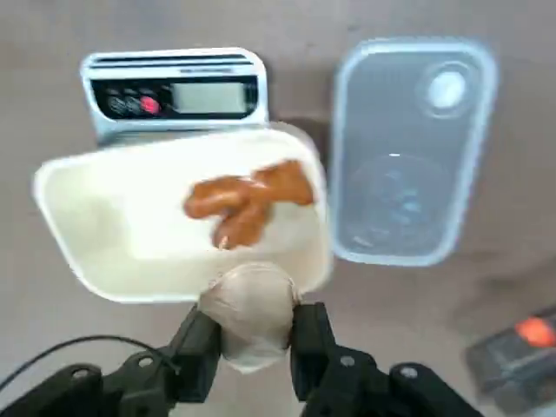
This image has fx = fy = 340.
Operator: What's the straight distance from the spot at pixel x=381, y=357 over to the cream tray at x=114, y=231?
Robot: ~31.6cm
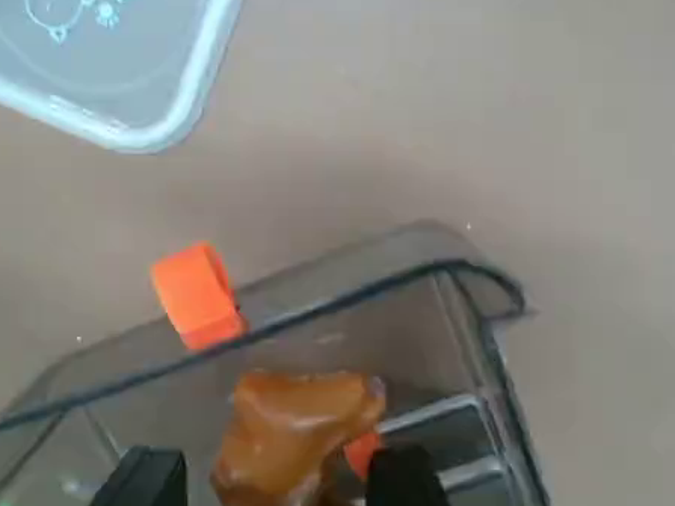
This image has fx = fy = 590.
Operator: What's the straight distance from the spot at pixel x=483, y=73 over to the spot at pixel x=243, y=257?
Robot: ~12.5cm
